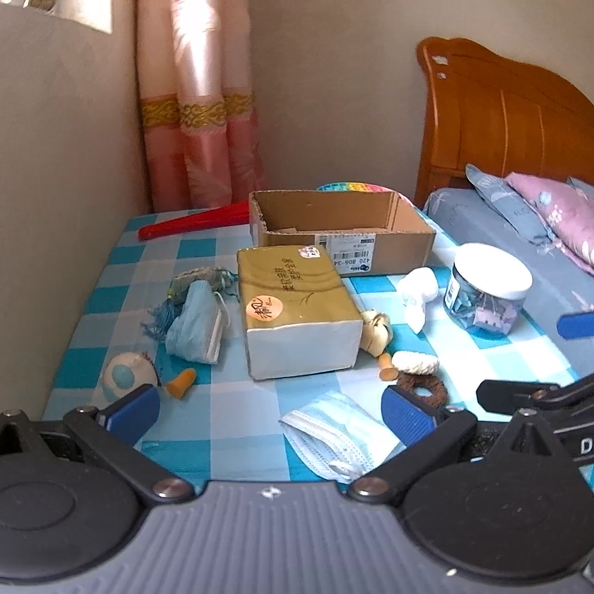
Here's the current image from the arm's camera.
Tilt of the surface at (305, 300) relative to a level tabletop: 1 degree
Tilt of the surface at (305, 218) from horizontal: 84 degrees
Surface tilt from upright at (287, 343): 3 degrees
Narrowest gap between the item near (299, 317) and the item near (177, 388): 4.7 cm
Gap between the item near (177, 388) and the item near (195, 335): 1.2 cm
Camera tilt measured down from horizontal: 37 degrees
